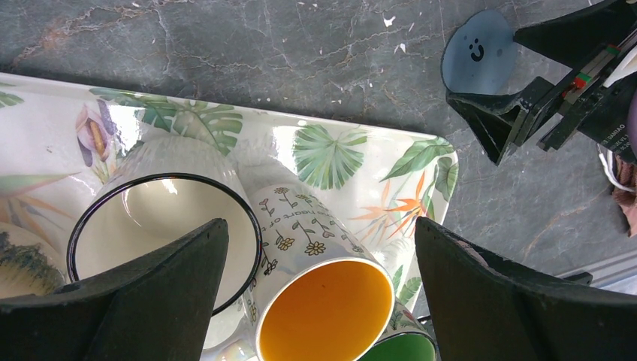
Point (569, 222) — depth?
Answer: I'd estimate 18.8 inches.
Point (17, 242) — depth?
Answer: I'd estimate 7.2 inches.
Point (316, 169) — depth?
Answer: I'd estimate 11.2 inches.
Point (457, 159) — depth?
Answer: I'd estimate 12.6 inches.
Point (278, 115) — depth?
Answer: I'd estimate 9.9 inches.
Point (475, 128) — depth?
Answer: I'd estimate 11.4 inches.
